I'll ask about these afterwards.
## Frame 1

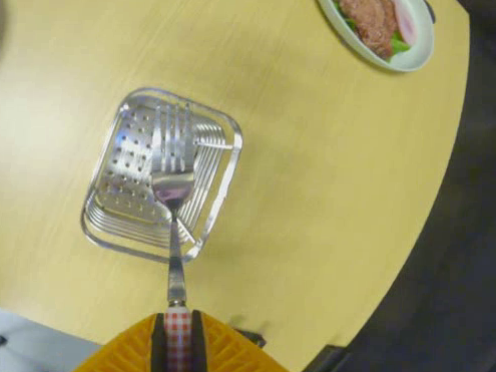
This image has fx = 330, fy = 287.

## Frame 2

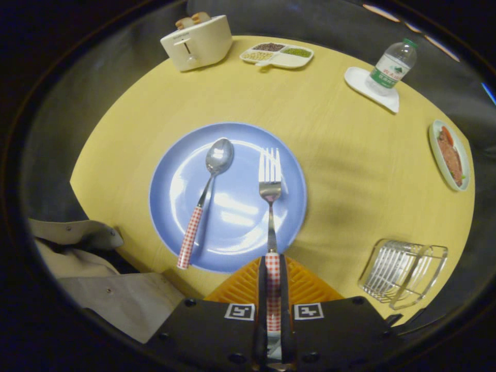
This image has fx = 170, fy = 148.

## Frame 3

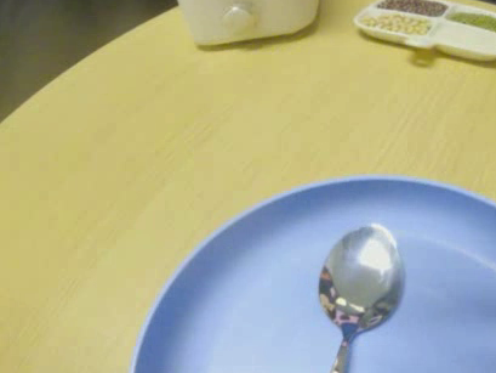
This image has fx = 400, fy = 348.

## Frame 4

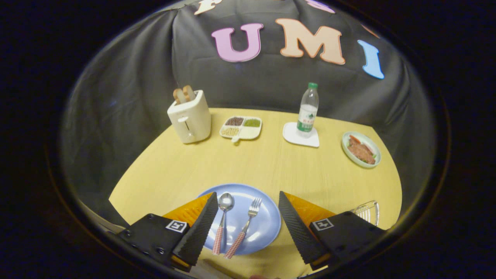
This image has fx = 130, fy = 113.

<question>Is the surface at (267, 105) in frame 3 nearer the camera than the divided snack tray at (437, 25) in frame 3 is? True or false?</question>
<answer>True.</answer>
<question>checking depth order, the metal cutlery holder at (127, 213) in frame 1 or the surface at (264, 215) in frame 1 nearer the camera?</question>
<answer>The metal cutlery holder at (127, 213) in frame 1.</answer>
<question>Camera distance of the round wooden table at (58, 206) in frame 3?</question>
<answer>28.6 centimeters.</answer>
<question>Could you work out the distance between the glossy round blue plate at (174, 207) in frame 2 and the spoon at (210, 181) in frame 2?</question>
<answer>7.1 centimeters.</answer>
